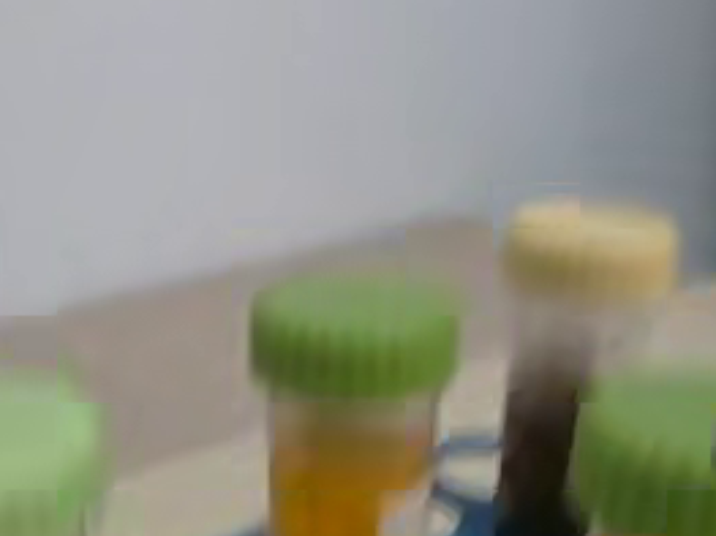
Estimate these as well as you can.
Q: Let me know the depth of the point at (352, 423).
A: ~16.6 cm
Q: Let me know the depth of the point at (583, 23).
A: ~82.4 cm
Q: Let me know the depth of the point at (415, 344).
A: ~16.4 cm
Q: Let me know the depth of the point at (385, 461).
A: ~16.7 cm
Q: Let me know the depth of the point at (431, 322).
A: ~16.9 cm
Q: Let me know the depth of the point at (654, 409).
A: ~13.2 cm
